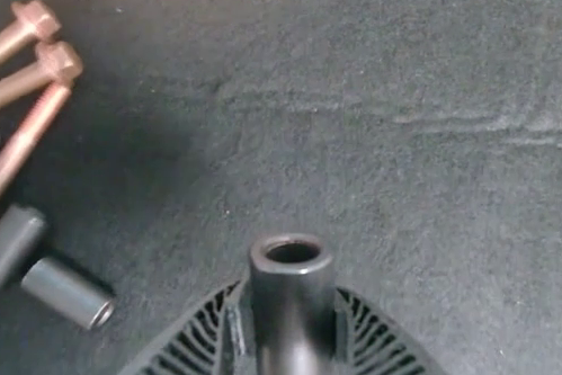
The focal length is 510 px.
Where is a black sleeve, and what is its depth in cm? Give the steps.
Location: (292, 312)
Edges: (253, 321), (335, 314)
Size in the image = sqrt((335 - 253)^2 + (321 - 314)^2) = 82 px
True size ≈ 2.0 cm
Distance = focal length * true size / size in the image = 510 * 2.0 / 82 = 12.4 cm
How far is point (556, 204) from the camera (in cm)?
23.4
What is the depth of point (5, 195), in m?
0.225
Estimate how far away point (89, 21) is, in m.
0.232
